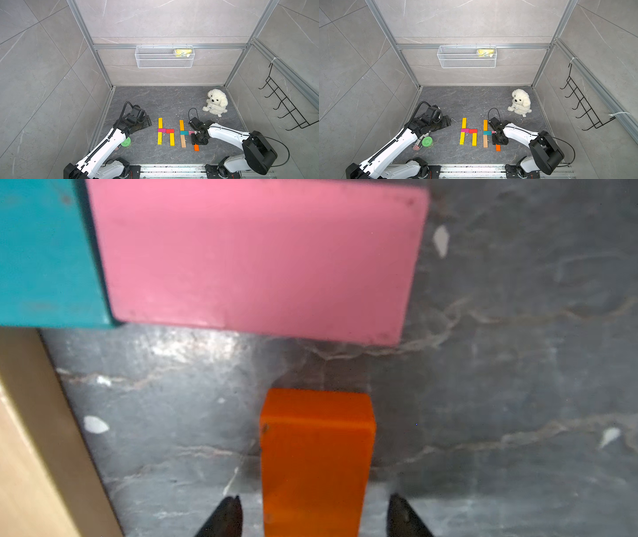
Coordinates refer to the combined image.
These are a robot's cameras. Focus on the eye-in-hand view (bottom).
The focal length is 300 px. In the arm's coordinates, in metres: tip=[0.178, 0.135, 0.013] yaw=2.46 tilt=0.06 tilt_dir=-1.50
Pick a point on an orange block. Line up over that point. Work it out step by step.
Orange block: at (316, 452)
Where the gripper would land: (323, 510)
Offset right in the picture ≈ -0.002 m
Offset up in the picture ≈ 0.028 m
Picture right, in the arm's axes = (cos(yaw), sin(yaw)) = (cos(2.46), sin(2.46)) = (-0.777, 0.630)
Picture up, in the arm's axes = (-sin(yaw), cos(yaw)) = (-0.630, -0.777)
Move = offset right · picture right + offset up · picture up = -0.002 · (-0.777, 0.630) + 0.028 · (-0.630, -0.777) = (-0.016, -0.023) m
Target = tip + move = (0.178, 0.135) + (-0.016, -0.023) = (0.162, 0.112) m
Distance to move = √((-0.016)² + (-0.023)²) = 0.028 m
Lined up before moving (within 0.02 m)? 0.028 ≥ 0.02, so no
